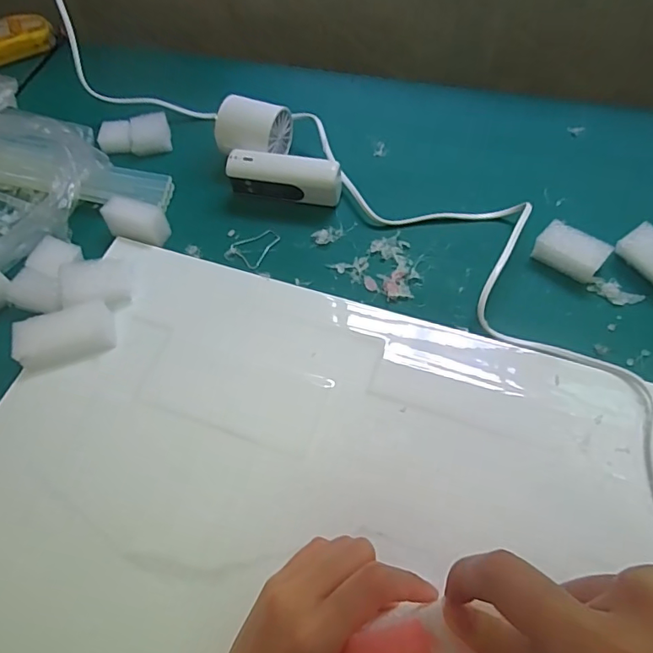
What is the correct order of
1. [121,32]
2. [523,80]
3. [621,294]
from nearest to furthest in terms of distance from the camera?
[621,294]
[523,80]
[121,32]

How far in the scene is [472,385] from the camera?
0.355 m

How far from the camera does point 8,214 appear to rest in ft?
1.540

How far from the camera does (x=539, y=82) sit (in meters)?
0.635

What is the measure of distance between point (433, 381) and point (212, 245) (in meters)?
0.218

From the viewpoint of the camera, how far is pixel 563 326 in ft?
1.245

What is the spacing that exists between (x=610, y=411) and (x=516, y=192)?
0.215m

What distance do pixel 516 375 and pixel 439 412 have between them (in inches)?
2.43

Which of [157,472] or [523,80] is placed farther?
[523,80]

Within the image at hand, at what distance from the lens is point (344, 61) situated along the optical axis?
2.257 feet

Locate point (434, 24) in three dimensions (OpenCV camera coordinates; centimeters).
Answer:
(13.0, -36.2, 61.2)

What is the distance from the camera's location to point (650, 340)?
370mm

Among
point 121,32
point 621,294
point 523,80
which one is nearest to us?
point 621,294

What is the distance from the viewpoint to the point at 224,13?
63.8cm

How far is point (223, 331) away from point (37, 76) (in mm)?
413

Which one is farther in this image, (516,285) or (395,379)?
(516,285)

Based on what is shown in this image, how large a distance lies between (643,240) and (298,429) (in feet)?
0.973

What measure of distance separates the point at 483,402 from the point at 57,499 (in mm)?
285

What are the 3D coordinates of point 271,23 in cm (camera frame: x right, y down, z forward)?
(-7.0, -38.7, 65.0)

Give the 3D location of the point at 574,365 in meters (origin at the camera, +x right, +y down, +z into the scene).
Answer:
(0.172, 0.027, 0.354)

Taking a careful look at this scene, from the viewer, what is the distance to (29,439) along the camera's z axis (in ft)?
1.135

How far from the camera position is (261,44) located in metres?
0.678

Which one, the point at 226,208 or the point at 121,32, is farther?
the point at 121,32
